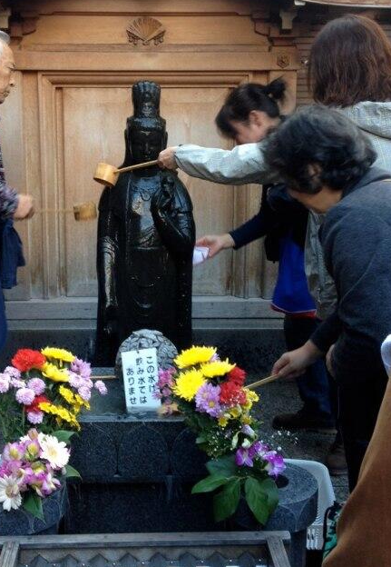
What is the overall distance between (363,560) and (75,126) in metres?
5.58

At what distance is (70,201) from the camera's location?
638 cm

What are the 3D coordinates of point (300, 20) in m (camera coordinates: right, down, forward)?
(0.82, -2.04, 6.07)

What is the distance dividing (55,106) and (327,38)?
3.71 meters

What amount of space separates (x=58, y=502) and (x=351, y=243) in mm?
1505

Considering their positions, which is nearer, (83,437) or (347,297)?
(347,297)

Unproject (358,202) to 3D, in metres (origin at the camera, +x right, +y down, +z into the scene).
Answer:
(0.49, -0.24, 2.32)

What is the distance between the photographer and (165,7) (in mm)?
6113

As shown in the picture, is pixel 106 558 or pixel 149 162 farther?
pixel 149 162

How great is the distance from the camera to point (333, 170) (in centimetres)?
243

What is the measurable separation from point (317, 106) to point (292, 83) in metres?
3.77

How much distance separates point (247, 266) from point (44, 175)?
1.80 metres

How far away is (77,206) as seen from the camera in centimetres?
432

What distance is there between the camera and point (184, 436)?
11.2 feet

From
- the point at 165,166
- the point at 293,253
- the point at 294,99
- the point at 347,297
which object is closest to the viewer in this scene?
the point at 347,297

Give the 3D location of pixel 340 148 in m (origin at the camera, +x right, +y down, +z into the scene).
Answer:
(0.45, -0.42, 2.40)

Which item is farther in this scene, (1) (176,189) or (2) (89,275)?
(2) (89,275)

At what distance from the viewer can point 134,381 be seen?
3.46 m

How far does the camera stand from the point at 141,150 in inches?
170

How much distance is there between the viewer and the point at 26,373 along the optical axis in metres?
3.14

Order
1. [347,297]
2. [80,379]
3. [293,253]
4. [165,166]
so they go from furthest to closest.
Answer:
[293,253], [165,166], [80,379], [347,297]

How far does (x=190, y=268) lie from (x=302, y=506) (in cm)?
197

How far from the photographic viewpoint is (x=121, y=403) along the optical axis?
368cm
